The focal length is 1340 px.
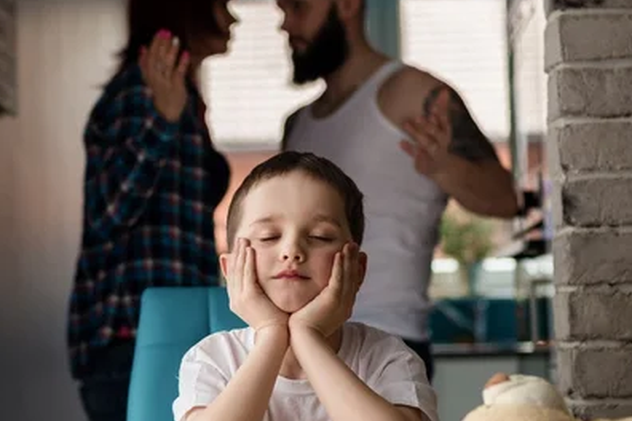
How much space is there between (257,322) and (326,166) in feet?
0.79

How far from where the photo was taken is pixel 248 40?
562 centimetres

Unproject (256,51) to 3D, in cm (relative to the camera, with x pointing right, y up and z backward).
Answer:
(-25, 66, -562)

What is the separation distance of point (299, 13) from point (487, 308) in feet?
7.61

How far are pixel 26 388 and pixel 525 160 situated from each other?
4.79 ft

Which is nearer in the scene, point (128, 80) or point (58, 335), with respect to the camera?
point (128, 80)

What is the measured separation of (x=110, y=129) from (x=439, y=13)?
253cm

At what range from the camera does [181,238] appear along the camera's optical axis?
335cm

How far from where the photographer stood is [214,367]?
1.56 meters

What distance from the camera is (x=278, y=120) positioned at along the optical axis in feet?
18.5

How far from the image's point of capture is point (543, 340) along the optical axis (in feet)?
14.4

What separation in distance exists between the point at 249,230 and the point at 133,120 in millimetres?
1931

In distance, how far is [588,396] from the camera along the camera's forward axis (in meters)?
1.87

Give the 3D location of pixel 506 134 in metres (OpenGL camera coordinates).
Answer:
(0.79, 0.32, -5.60)

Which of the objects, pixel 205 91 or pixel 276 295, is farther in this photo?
pixel 205 91

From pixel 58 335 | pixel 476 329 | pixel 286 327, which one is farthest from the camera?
pixel 476 329

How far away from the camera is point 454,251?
18.0ft

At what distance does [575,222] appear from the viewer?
6.17ft

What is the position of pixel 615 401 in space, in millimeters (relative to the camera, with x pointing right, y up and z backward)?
(417, -266, -1872)

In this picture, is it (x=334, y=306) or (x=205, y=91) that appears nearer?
(x=334, y=306)

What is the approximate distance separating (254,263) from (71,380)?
281 centimetres

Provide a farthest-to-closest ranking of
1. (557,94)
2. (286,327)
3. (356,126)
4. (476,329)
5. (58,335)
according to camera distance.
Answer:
(476,329) > (58,335) > (356,126) > (557,94) > (286,327)

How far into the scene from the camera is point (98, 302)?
11.0ft
